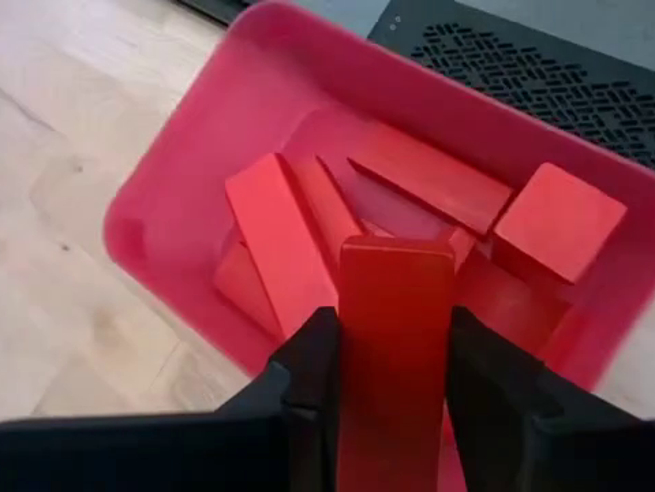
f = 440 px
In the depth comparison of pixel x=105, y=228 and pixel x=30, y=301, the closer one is pixel x=105, y=228.
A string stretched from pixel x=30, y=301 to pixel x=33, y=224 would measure 2.0in.
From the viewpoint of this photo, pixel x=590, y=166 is 5.5in away.
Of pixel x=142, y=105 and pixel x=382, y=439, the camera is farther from pixel x=142, y=105.
